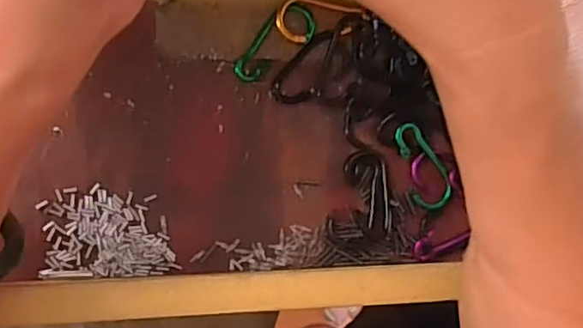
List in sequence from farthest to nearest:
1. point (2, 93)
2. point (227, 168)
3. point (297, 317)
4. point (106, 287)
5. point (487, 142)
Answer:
1. point (297, 317)
2. point (227, 168)
3. point (106, 287)
4. point (487, 142)
5. point (2, 93)

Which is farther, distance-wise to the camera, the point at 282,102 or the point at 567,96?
the point at 282,102

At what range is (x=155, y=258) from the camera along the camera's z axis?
0.267 meters

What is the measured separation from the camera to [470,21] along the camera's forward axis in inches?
6.96

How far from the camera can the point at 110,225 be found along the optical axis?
26.3cm

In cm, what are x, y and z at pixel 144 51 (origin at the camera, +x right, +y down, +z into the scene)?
(-6.9, -5.3, 27.8)

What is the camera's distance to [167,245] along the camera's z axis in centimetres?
26.9

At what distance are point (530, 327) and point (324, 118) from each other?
0.432 ft

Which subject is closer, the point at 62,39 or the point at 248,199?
the point at 62,39

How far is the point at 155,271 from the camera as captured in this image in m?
0.266

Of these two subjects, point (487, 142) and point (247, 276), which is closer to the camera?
point (487, 142)

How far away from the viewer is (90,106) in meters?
0.269

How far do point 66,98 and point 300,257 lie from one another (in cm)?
13.7

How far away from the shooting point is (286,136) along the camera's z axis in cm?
28.9

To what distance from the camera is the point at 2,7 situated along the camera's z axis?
0.179 metres

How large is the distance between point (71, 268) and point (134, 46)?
0.106 m

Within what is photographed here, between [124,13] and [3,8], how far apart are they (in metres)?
0.040

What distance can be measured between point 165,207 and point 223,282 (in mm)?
48

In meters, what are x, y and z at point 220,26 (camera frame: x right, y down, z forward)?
(-0.034, -0.065, 0.289)

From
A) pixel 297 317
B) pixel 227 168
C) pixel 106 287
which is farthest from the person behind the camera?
pixel 297 317

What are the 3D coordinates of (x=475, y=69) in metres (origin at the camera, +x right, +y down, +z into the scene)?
(0.052, -0.027, 0.181)

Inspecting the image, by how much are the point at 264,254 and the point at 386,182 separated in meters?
0.069

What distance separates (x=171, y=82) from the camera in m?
0.280
